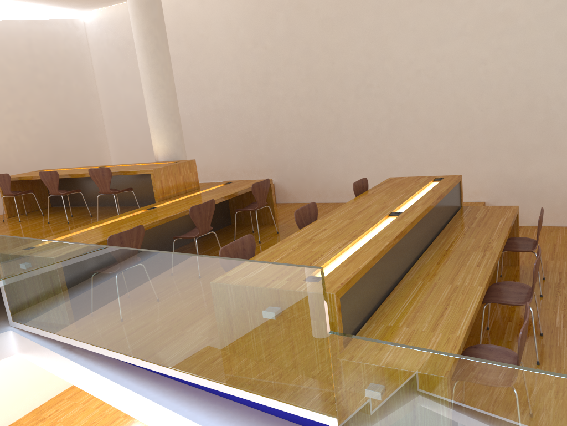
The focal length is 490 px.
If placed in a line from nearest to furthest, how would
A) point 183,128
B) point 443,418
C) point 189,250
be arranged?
point 443,418 → point 189,250 → point 183,128

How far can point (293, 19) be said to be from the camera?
7.03 metres

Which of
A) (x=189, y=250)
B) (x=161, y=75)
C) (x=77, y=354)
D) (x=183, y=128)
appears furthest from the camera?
(x=183, y=128)

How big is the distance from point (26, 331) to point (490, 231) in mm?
3980

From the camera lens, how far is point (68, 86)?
8.80 m

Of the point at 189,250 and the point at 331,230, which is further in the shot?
the point at 189,250

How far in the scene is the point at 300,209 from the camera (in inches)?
155

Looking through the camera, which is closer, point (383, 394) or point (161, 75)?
point (383, 394)

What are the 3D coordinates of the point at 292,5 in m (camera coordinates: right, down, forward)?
(0.12, -2.95, 6.98)

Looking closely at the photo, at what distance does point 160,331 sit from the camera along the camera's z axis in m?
3.04

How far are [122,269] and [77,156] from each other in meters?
6.62

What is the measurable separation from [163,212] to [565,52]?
4.77 meters

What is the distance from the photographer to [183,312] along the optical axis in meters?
2.87

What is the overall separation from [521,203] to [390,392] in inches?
187

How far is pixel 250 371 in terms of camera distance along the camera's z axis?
8.76 feet

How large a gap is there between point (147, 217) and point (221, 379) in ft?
7.91

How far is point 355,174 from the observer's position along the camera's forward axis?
7.13 metres

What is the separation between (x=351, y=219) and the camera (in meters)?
3.74

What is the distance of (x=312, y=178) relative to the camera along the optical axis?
24.6 ft

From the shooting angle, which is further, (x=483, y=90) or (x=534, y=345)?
(x=483, y=90)

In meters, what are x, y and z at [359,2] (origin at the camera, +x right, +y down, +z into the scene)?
(1.00, -2.78, 6.51)

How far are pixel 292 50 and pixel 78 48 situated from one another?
4325 mm

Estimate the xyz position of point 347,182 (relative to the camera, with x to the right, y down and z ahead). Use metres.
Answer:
(0.94, -0.45, 7.22)
